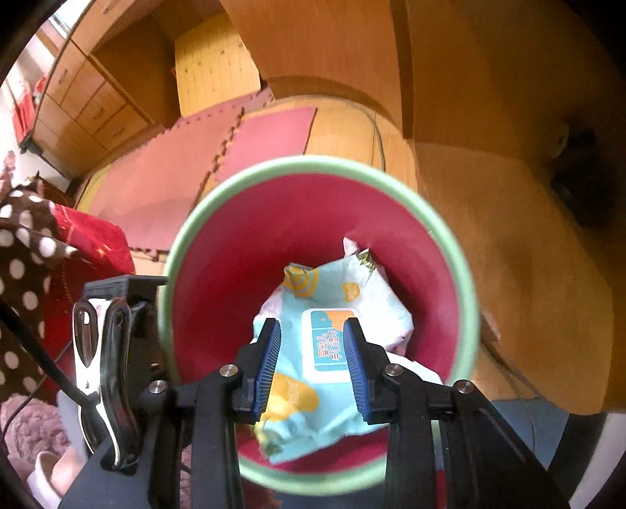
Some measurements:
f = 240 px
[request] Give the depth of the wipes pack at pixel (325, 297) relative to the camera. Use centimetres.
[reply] 26.2 centimetres
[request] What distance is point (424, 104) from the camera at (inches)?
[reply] 9.9 inches
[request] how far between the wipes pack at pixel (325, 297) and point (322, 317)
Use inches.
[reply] 1.4 inches
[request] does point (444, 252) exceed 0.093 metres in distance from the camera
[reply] yes
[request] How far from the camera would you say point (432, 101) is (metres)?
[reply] 0.240 metres
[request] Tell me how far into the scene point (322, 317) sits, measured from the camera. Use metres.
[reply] 0.229 metres
